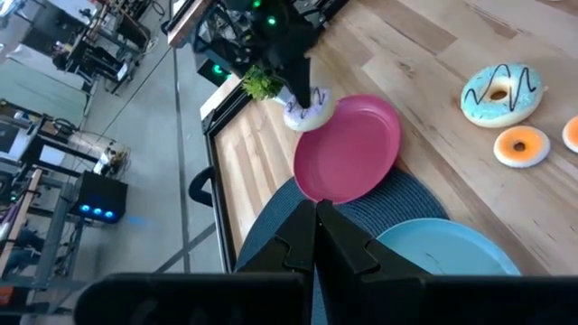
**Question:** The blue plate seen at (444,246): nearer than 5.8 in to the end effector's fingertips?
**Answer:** No.

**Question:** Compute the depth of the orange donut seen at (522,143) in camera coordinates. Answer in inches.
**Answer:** 13.1 in.

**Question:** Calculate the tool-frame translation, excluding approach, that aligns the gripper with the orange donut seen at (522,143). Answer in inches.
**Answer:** Right by 10.0 in / down by 1.3 in.

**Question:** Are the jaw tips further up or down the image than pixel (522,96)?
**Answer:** Down.

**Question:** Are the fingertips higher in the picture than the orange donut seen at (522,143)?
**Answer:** No.

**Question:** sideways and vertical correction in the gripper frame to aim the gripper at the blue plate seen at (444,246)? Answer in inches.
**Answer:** Right by 6.7 in / down by 6.0 in.

